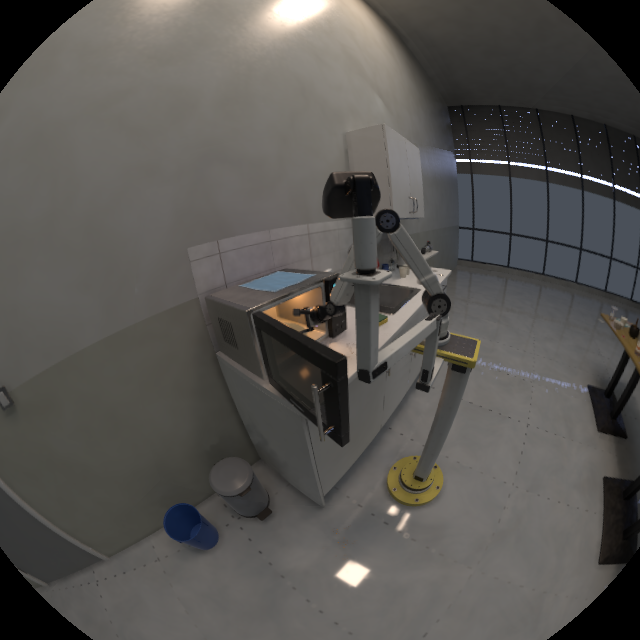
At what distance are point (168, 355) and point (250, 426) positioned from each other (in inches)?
23.92

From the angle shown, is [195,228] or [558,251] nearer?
[195,228]

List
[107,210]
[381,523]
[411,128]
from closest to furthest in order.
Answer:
[107,210] → [381,523] → [411,128]

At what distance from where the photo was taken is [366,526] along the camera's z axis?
0.939 m

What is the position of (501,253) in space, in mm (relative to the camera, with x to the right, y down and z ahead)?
(5162, -1891, 5156)

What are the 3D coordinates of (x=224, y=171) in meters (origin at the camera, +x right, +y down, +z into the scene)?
(-0.437, -0.679, 0.873)

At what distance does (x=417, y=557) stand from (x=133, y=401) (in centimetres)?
157.8

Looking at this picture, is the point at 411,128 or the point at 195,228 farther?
the point at 411,128

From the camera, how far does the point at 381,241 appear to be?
209.8 cm

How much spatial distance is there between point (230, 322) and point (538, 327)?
3983 millimetres

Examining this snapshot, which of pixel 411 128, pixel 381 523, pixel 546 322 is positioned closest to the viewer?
pixel 381 523

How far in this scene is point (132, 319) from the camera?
2.384 feet

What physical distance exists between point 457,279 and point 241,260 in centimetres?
520.2

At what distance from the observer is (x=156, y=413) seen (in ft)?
2.787

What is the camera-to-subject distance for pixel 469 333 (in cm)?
265.6

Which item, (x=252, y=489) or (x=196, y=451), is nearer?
(x=252, y=489)

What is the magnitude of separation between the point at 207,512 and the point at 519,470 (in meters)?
2.068

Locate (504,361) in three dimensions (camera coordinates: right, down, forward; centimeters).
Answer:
(203.3, 45.7, 202.4)

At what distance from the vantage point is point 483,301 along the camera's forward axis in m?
3.535

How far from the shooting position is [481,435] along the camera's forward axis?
133.1 cm

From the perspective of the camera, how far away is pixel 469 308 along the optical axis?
3.334 metres

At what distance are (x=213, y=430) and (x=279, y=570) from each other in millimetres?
881

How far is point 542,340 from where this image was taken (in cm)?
218.9
